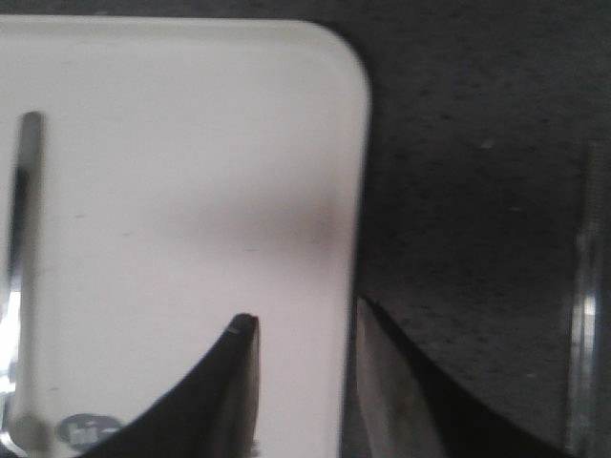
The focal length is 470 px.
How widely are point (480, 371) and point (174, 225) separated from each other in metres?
0.15

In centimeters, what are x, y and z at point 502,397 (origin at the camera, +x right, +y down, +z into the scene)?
(8.9, 8.0, 21.1)

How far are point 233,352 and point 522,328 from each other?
161mm

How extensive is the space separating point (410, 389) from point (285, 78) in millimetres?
152

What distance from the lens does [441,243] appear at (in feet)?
0.68

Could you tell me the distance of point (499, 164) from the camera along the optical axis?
0.665 ft

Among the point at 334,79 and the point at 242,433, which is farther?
the point at 334,79

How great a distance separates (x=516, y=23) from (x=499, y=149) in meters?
0.05

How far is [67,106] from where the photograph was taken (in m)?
0.20

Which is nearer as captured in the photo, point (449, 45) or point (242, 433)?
point (242, 433)

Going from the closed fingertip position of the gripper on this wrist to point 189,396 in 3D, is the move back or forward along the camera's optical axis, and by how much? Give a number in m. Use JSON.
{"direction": "back", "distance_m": 0.039}

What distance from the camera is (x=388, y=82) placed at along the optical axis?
0.659 feet

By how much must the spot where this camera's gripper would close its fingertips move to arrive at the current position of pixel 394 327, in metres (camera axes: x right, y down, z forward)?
(0.017, -0.009, -0.017)

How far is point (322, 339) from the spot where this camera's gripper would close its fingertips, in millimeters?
95

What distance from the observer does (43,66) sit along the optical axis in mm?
203

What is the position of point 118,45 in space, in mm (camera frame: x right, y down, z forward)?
(-78, -73, 201)

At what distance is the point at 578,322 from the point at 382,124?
0.398ft

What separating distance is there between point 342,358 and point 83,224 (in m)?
0.13

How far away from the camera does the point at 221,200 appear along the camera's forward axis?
0.674 ft

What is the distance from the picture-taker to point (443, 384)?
3.14 inches

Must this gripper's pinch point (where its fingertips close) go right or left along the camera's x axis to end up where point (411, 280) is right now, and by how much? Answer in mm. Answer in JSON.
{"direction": "right", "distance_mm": 45}

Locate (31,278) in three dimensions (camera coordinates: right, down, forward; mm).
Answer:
(-120, 27, 210)

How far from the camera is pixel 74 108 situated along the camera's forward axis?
0.20 m

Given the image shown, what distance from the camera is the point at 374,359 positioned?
98mm
